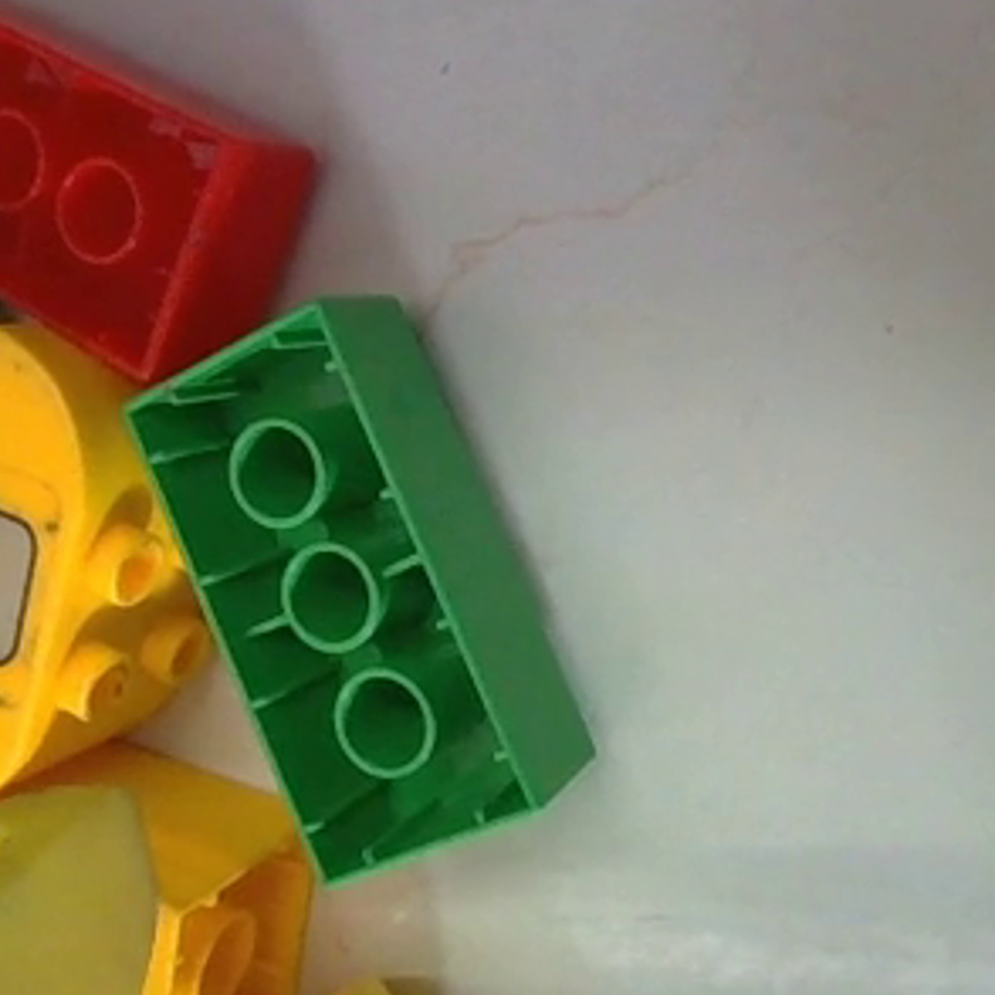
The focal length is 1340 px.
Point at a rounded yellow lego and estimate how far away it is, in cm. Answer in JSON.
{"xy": [1, 617], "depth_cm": 15.8}
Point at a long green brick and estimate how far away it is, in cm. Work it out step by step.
Pixel: (357, 566)
Endpoints: (256, 332), (469, 830)
Span in pixels = sqrt((469 - 256)^2 + (830 - 332)^2) = 542 px
Actual span: about 6.3 cm
Depth = focal length * actual span / span in pixels = 1340 * 6.3 / 542 = 15.6 cm
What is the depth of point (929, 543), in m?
0.15
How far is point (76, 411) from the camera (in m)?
0.15
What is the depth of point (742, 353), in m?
0.16
